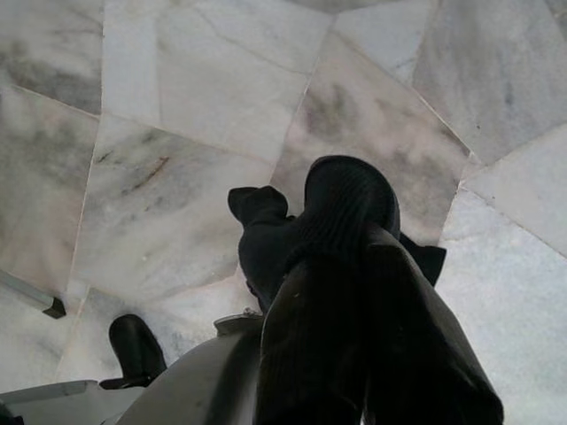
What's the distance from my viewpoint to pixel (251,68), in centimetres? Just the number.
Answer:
66.7
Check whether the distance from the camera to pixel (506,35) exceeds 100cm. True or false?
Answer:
false
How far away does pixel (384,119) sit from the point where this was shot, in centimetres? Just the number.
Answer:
64.5
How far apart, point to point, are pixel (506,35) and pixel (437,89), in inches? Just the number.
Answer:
6.4
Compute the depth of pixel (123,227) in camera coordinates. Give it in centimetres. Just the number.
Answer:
64.9
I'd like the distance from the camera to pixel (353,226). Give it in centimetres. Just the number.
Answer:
8.6
